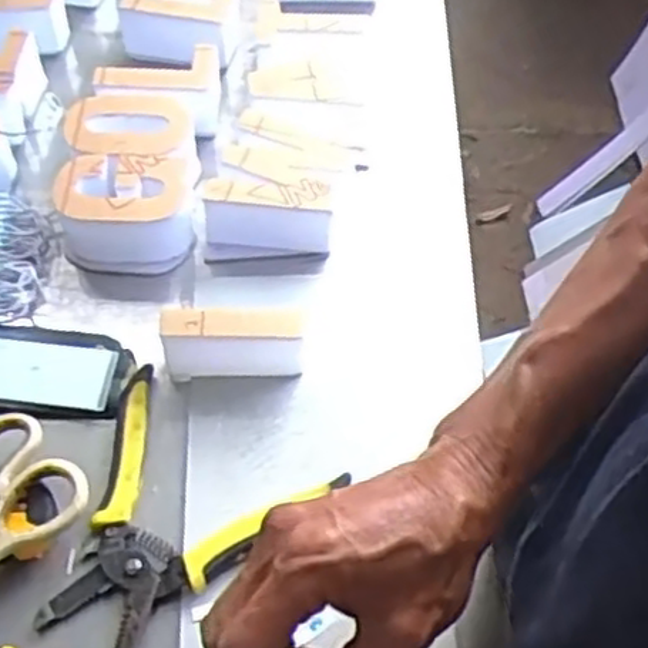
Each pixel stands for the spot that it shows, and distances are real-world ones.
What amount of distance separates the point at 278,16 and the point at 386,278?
20.9cm

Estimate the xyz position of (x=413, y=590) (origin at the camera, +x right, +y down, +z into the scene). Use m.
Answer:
(0.034, 0.102, 0.358)

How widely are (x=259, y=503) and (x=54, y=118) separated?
319 millimetres

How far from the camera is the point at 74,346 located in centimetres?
56.1

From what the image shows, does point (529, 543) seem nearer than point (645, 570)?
No

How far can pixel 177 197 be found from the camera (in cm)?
58.1

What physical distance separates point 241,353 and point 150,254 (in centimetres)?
10.9

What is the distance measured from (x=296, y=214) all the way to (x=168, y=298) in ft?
0.334

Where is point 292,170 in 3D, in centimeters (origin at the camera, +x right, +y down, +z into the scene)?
(-2.0, -10.0, 60.2)

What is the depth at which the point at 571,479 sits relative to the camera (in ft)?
1.213

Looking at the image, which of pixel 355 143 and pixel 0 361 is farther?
pixel 355 143

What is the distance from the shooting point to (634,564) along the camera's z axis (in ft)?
0.984

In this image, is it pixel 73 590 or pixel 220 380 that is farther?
pixel 220 380

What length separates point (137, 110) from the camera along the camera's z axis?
2.054 ft

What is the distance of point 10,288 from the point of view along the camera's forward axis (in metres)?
0.583

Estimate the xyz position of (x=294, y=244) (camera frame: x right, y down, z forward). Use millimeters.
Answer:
(-20, -52, 608)

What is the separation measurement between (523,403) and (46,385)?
29.4 cm

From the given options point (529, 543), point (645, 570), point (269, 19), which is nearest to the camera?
point (645, 570)

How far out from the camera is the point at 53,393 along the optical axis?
544 millimetres

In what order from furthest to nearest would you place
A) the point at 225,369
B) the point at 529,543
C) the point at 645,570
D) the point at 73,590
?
the point at 225,369
the point at 73,590
the point at 529,543
the point at 645,570

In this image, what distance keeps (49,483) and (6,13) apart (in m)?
0.375

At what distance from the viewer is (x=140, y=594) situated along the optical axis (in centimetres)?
47.5

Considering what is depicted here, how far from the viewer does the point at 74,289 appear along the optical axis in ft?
1.958
